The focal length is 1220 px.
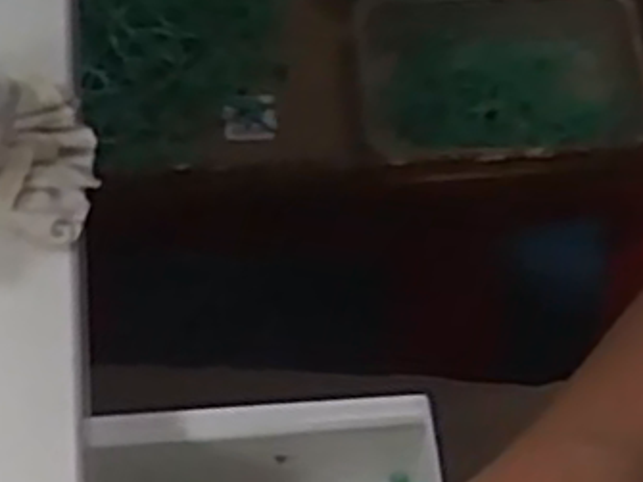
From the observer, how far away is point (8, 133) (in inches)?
15.19

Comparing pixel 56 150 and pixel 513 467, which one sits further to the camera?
pixel 56 150

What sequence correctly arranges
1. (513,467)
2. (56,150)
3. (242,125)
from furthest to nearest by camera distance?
(242,125), (56,150), (513,467)

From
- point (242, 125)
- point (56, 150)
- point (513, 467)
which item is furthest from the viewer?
point (242, 125)

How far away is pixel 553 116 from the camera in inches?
29.30

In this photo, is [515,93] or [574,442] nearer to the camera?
[574,442]

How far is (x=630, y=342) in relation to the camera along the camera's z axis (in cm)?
37.8

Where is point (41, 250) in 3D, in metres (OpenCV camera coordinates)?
(-0.094, 0.003, 0.401)

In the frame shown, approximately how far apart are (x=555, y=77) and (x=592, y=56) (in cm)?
3.1

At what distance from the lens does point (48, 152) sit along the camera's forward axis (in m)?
0.404

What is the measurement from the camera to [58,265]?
40.2 cm

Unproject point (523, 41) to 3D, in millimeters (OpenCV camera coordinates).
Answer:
(118, -118, 758)

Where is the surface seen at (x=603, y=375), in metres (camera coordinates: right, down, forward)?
(0.083, 0.040, 0.370)

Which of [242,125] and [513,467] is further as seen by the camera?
[242,125]

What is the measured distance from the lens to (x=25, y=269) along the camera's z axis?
0.401 meters

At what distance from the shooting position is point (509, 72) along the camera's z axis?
74.4 centimetres

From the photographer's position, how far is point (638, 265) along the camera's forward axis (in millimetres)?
766

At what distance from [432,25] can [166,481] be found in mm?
384

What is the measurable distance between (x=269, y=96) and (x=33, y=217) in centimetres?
36.2

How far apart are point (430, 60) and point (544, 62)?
0.067 meters

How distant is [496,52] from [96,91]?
0.237m

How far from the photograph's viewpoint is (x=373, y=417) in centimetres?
43.8

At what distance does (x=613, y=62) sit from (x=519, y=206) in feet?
0.426
